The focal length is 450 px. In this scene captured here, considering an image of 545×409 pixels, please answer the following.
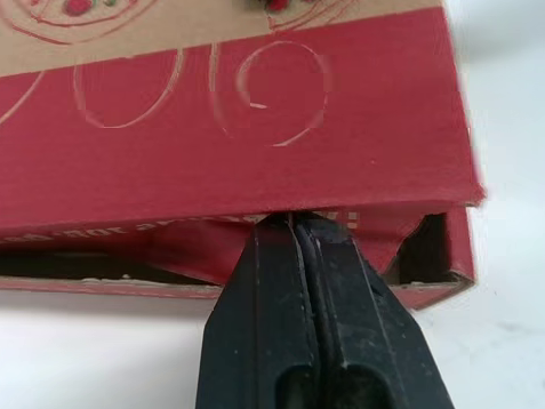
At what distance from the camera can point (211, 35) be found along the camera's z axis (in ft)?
0.361

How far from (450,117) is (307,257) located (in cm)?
3.8

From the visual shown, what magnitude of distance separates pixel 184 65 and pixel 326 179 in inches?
1.91

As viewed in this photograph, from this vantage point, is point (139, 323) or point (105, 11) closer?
point (105, 11)

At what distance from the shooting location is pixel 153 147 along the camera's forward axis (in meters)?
0.100

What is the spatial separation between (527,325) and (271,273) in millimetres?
116

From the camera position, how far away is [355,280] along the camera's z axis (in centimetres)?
7.3

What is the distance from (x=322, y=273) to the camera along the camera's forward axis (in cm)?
7.4

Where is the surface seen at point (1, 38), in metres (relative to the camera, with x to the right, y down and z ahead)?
(-0.082, -0.051, 0.129)

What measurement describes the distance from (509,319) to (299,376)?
0.119 metres

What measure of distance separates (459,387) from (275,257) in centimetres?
9.9

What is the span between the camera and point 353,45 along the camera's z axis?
9.9 centimetres

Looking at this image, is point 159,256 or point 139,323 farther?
point 139,323

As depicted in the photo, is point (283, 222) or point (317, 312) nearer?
point (317, 312)

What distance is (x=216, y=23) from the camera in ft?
0.366

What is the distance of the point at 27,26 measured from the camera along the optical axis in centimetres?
12.8

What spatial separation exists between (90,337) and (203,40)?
111 millimetres

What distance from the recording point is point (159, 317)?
157mm

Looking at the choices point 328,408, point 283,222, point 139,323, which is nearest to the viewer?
point 328,408

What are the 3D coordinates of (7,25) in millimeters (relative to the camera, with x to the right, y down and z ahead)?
(-82, -55, 130)

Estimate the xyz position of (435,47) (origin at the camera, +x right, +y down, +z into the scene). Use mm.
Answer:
(34, -33, 94)

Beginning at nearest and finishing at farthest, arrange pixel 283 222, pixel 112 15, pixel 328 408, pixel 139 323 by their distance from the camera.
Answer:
pixel 328 408
pixel 283 222
pixel 112 15
pixel 139 323

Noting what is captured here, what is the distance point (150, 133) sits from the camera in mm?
102
